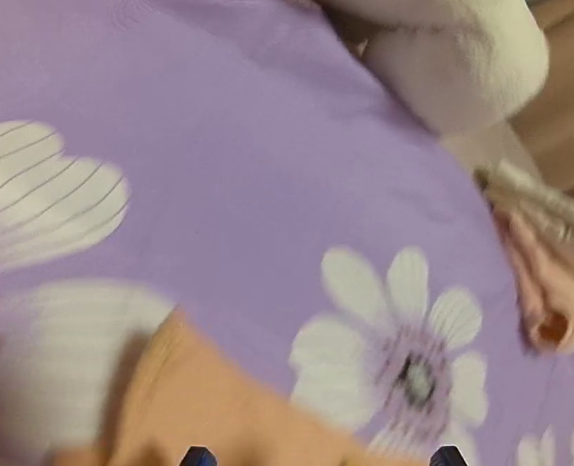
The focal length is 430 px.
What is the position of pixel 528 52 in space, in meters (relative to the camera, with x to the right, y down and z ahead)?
(0.194, -0.168, 0.308)

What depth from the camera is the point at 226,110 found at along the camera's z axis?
29.6cm

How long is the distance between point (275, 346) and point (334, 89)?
22.5cm

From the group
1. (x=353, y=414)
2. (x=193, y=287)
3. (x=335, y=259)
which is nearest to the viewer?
(x=193, y=287)

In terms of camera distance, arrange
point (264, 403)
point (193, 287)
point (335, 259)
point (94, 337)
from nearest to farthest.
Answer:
point (94, 337)
point (264, 403)
point (193, 287)
point (335, 259)

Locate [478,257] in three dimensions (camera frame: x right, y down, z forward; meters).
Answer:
(0.204, 0.019, 0.435)

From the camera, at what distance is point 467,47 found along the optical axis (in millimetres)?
301

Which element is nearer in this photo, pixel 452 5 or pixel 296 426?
pixel 296 426

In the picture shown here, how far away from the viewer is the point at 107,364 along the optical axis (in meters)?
0.157

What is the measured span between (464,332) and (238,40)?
32.6cm

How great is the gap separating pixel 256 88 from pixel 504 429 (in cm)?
39.4

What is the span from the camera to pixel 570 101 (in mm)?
1036

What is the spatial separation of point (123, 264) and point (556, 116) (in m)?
1.292

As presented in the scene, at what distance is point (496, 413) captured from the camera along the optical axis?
37.0 cm

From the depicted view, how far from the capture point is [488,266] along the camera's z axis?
44.5cm

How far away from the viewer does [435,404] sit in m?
0.308

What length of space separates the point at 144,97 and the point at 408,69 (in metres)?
0.224

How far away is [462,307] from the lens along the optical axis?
39.7 cm

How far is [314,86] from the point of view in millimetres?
346

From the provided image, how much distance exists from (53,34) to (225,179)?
15.0 cm

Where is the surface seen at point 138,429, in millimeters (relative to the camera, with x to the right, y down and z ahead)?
(-53, 65, 134)

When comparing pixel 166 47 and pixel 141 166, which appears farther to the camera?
pixel 166 47

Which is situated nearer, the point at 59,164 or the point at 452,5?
the point at 59,164
